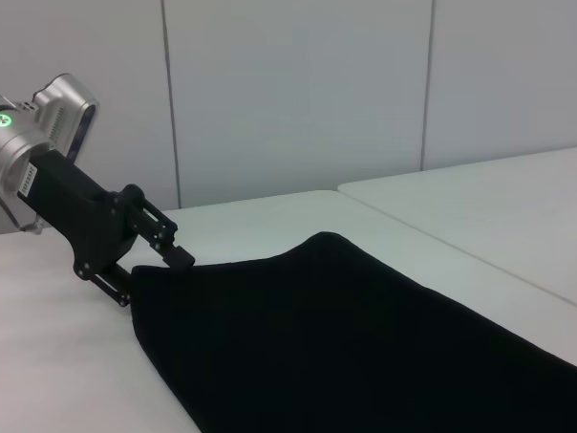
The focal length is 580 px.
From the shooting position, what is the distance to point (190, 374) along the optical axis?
1.296 feet

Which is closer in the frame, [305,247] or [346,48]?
[305,247]

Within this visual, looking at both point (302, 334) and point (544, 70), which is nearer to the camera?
point (302, 334)

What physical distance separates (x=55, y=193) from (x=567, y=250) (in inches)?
19.57

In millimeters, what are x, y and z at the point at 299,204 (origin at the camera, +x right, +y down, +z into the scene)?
(15, -17, 778)

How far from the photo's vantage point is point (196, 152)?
2.645 ft

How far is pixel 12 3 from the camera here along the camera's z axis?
0.68 m

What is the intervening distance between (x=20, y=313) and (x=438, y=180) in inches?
24.18

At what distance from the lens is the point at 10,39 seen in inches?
27.05

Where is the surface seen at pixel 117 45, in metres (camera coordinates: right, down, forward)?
(-0.213, -0.214, 0.732)

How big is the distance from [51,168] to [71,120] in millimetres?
70

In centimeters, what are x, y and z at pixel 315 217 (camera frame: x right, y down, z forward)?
(3.4, 0.1, 72.4)

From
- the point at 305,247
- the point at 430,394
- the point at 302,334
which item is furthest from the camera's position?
the point at 305,247

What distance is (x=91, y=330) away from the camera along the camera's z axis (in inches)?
18.33

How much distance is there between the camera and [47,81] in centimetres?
71.4

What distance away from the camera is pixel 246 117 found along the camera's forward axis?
817mm

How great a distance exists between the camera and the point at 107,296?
52.2 cm

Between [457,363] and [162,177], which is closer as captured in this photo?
[457,363]

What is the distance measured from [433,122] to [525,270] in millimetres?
427

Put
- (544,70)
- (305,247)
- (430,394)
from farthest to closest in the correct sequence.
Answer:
(544,70)
(305,247)
(430,394)

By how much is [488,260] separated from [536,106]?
0.53 m

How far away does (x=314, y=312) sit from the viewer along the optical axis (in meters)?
0.48

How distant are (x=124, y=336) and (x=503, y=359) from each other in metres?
0.28
